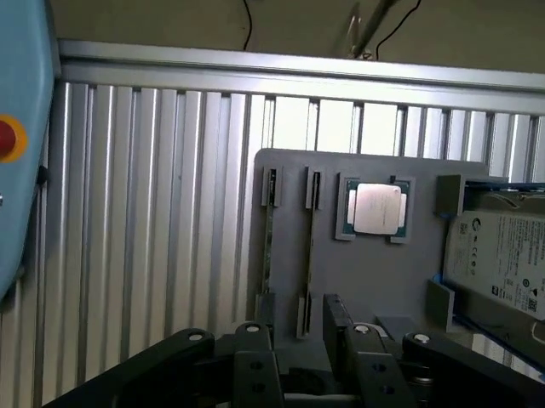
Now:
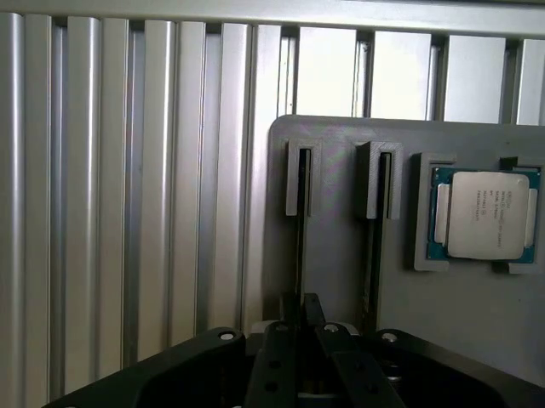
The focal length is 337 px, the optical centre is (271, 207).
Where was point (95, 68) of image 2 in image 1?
[156, 118]
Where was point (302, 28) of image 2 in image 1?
[277, 97]
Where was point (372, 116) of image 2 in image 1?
[317, 148]
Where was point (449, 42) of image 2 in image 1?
[364, 107]
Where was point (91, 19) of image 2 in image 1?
[155, 90]
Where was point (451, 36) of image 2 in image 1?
[365, 103]
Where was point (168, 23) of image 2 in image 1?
[199, 93]
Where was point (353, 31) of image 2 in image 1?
[307, 99]
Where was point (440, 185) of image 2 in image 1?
[350, 191]
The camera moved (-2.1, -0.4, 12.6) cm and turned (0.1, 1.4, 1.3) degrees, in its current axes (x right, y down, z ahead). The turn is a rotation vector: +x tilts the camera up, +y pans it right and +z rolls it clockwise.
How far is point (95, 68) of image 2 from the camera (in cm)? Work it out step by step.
In image 1: (156, 118)
Lens distortion: small
Without the rotation = (156, 118) rotated by (-0.1, -1.4, -1.3) degrees = (145, 121)
Disparity in y = 121 - 68 = 53 px
Pixels from centre = 121 - 207 = -86 px
Depth = (focal length × move down - pixels from centre × move ahead) / disparity = (337 × (-0.4) - (-86) × 12.6) / 53 = (-134.8 - (-1083.6)) / 53 = 948.8 / 53 = 17.9 cm
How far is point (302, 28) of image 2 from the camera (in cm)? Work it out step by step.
In image 1: (277, 97)
Lens distortion: small
Without the rotation = (277, 97) rotated by (-0.1, -1.4, -1.3) degrees = (266, 98)
Disparity in y = 98 - 28 = 70 px
Pixels from centre = 98 - 207 = -109 px
Depth = (focal length × move down - pixels from centre × move ahead) / disparity = (337 × (-0.4) - (-109) × 12.6) / 70 = (-134.8 - (-1373.4)) / 70 = 1238.6 / 70 = 17.7 cm
